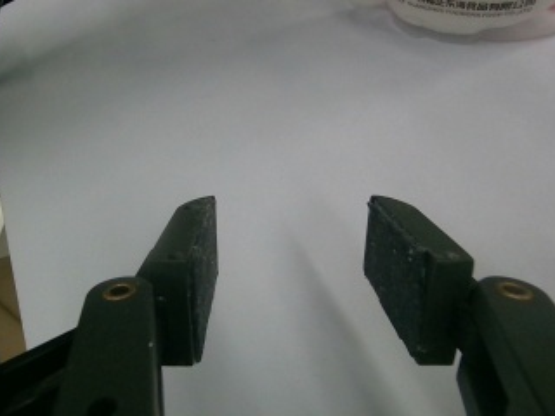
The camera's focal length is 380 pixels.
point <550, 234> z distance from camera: 15.1 cm
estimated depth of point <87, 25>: 29.2 cm
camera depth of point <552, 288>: 14.1 cm
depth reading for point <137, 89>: 24.2 cm
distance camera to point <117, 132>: 22.5 cm
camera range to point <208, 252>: 9.1 cm
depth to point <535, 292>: 6.8 cm
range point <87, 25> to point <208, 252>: 28.8 cm
